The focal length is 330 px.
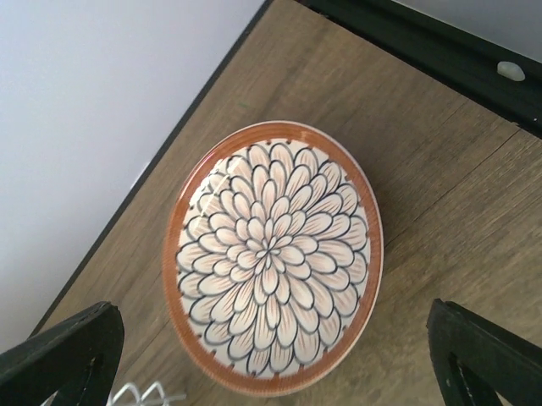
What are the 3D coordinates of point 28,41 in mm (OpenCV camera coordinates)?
(-221, -149, 300)

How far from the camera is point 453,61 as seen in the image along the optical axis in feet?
0.80

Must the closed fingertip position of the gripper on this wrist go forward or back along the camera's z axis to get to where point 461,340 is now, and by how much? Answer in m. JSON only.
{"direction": "back", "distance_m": 0.018}

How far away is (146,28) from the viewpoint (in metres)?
0.35

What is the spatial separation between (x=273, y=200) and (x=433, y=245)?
131 mm

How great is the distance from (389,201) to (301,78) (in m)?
0.15

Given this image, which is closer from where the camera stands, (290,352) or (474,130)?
(474,130)

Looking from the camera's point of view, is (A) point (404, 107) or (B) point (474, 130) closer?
(B) point (474, 130)

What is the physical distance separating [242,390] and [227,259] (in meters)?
0.11

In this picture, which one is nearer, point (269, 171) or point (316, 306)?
point (316, 306)

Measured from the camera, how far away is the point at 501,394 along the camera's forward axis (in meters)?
0.07

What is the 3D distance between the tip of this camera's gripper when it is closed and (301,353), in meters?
0.16

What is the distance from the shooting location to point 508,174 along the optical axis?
0.20 metres

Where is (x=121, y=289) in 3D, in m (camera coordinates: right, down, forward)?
(-0.183, 0.107, 0.406)

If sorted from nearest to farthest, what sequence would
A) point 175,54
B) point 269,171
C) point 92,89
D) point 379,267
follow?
1. point 379,267
2. point 269,171
3. point 92,89
4. point 175,54

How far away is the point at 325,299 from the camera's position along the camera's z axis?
0.24 metres

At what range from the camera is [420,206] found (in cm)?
22.6

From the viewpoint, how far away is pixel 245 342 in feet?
0.88

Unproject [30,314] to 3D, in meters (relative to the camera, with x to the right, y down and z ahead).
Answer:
(-0.385, 0.180, 0.527)

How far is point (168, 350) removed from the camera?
336 mm

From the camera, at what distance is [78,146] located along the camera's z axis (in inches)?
15.38

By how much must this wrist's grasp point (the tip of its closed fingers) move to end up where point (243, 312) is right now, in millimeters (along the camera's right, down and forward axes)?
(-24, 59, 186)

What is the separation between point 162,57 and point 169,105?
6.1 centimetres

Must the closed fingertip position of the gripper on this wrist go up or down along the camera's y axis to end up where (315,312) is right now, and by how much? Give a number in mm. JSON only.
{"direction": "down", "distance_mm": 46}

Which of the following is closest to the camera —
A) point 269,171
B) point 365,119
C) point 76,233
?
point 365,119

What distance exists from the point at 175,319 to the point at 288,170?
0.16 m

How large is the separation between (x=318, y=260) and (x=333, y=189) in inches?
2.15
